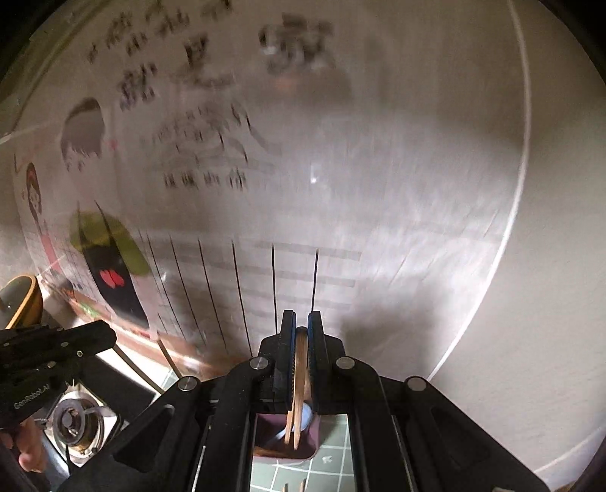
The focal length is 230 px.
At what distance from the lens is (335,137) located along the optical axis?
155 millimetres

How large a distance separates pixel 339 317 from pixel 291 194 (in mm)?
138

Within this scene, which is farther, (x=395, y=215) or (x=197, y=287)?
(x=197, y=287)

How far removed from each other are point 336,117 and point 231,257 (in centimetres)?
16.3

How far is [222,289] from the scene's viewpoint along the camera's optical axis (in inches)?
10.03

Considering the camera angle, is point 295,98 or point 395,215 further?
point 395,215

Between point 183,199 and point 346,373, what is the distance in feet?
0.691

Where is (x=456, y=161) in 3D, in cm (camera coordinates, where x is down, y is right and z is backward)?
(-7.5, 12.1, -14.2)

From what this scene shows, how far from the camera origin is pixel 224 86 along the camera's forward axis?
0.144 m

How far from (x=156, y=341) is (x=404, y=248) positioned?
0.451 meters

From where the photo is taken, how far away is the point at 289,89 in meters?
0.141

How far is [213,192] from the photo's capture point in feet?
0.641

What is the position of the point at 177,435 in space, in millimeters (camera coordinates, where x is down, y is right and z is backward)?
(46, -32, -40)

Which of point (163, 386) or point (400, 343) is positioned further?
point (163, 386)

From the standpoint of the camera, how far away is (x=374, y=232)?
7.40 inches

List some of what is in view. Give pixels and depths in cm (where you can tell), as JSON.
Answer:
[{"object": "wooden chopstick", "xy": [299, 379]}, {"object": "purple holder", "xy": [282, 449], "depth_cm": 22.7}, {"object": "pale blue utensil", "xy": [307, 414]}, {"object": "gas stove burner", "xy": [76, 424]}]

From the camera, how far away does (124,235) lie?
0.811 ft

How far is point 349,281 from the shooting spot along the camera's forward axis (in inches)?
8.53
